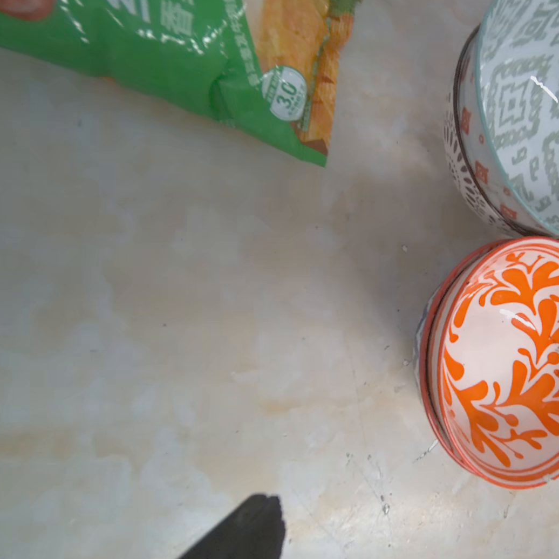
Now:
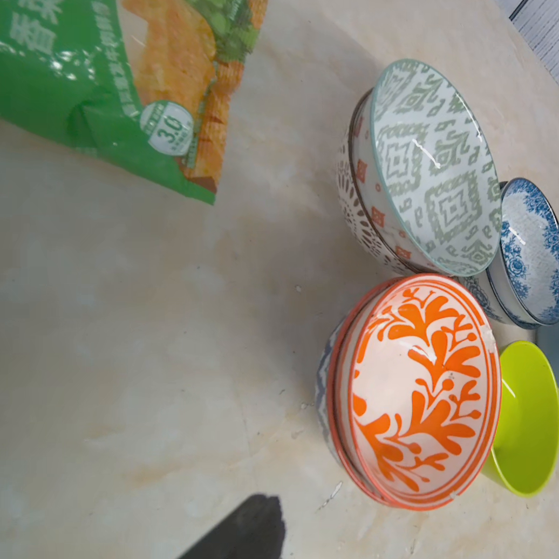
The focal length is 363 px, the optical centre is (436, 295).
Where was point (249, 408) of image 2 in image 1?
[358, 359]
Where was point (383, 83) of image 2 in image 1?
[495, 11]
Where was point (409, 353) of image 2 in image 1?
[512, 320]
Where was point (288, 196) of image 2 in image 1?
[397, 153]
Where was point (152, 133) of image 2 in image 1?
[273, 100]
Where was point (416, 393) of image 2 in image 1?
[517, 363]
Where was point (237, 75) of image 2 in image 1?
[347, 28]
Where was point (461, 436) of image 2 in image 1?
out of view
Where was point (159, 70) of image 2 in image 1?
[275, 35]
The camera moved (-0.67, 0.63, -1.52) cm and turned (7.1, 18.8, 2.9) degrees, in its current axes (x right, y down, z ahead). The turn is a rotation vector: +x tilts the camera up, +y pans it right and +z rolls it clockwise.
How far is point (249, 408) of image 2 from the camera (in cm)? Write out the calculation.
Same point in image 1: (358, 359)
Lens distortion: small, but non-square pixels can throw off triangulation
Estimated depth: about 18.8 cm
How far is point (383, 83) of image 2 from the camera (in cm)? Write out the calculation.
Same point in image 1: (495, 11)
Lens distortion: small, but non-square pixels can throw off triangulation
Estimated depth: about 18.7 cm
